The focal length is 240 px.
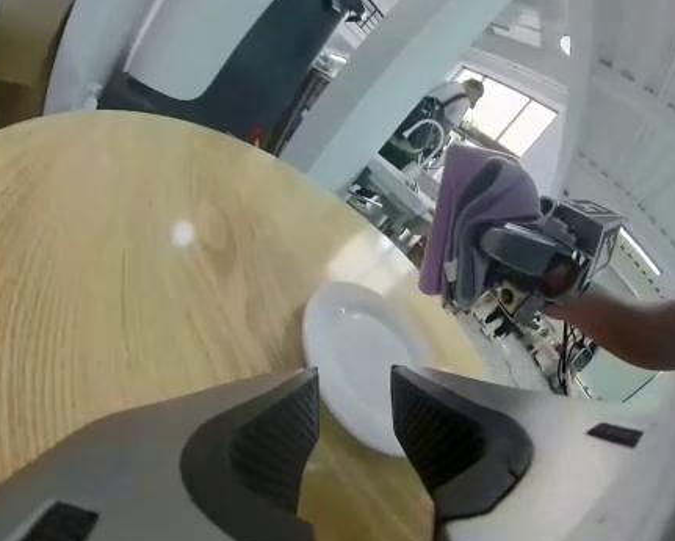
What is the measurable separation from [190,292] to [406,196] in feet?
2.311

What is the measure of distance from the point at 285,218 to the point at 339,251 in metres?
0.072

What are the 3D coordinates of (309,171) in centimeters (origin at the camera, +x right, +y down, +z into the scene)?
(-8.9, -30.0, 68.2)

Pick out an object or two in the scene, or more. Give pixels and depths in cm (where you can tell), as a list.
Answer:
- plate (354, 352)
- cloth (469, 209): 12.6 cm

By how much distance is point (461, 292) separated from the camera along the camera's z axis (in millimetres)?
145

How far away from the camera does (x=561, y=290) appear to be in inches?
5.99

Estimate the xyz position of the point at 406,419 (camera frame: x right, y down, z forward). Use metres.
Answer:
(0.028, 0.063, 0.090)

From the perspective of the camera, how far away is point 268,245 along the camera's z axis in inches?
7.83

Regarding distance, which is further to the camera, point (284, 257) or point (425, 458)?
point (284, 257)

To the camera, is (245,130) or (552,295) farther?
(245,130)

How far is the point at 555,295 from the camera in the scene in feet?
0.518

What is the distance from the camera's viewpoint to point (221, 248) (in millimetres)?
160

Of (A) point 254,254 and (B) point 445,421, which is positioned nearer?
(B) point 445,421

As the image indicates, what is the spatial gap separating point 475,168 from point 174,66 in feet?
2.843

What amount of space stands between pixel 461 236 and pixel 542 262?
0.083 meters

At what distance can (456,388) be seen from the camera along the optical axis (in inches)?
2.84

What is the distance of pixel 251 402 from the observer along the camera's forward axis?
0.220 feet

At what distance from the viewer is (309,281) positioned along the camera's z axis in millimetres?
202
